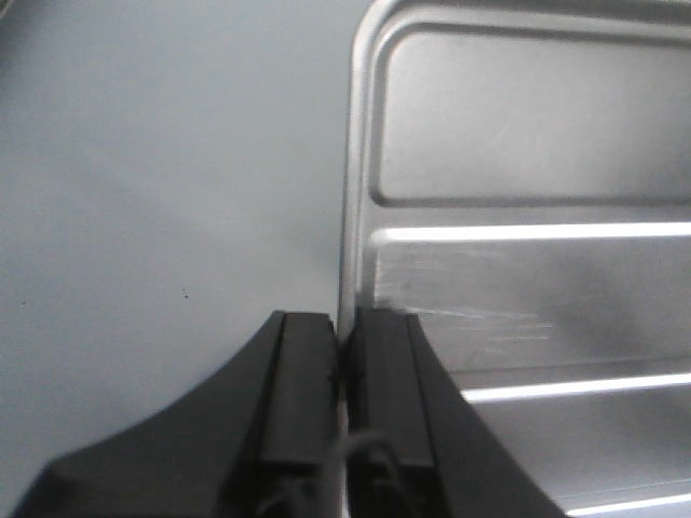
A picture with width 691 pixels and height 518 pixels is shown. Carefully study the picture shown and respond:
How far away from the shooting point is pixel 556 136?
5.32 inches

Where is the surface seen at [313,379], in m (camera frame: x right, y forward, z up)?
(-0.003, 0.090, -0.024)

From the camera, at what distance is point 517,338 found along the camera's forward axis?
143 millimetres

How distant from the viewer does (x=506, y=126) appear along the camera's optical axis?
0.435 feet

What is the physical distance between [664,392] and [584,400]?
0.02m

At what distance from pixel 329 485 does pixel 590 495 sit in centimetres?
11.5

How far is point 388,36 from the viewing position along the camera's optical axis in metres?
0.12

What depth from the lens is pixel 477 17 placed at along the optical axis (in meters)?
0.12

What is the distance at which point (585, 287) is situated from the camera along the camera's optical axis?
5.60 inches

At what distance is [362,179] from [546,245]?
0.05 metres

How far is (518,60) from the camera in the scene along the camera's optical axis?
12.8 centimetres

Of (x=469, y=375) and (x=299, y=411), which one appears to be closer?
(x=299, y=411)

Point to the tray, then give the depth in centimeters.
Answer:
(517,217), 13.7 centimeters

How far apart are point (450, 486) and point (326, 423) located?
0.074 feet

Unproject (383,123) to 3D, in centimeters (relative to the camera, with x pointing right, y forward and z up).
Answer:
(1.2, 12.7, 2.6)

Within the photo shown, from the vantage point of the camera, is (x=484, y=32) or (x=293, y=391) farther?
(x=484, y=32)

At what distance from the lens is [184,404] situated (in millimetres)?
76

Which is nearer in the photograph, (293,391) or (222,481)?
(222,481)
